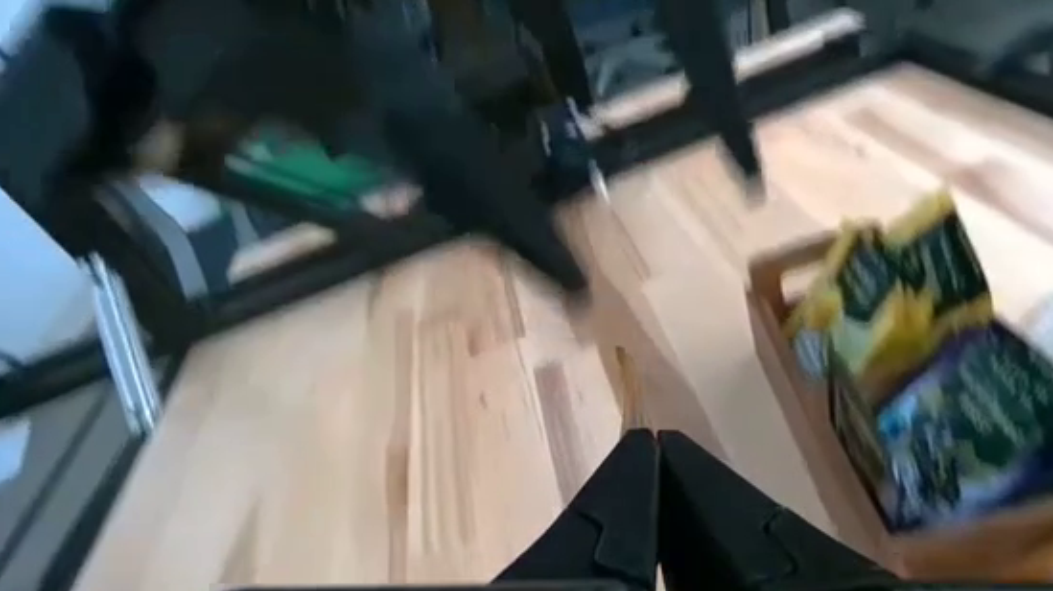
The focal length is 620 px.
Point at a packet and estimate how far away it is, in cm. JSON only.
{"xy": [996, 434], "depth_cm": 21.4}
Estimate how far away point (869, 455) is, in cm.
22.0
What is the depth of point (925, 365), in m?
0.250
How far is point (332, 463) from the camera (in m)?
0.401
